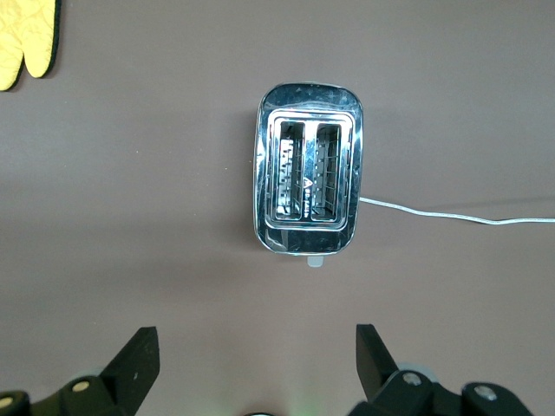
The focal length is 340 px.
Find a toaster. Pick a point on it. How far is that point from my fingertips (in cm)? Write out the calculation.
Where the fingertips would meet: at (257, 331), depth ≈ 16.4 cm
Toaster: at (308, 178), depth ≈ 48.3 cm
Ahead = object depth − fingertip depth = 48.3 − 16.4 = 31.9 cm
Right of the fingertips ≈ 5.2 cm
Down from the fingertips ≈ -10.5 cm
Distance = √(ahead² + right² + down²) = √(31.9² + 5.2² + (-10.5)²) = 34.0 cm
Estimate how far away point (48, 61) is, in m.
0.599
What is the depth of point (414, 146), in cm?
66.2
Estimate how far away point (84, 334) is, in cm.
68.5
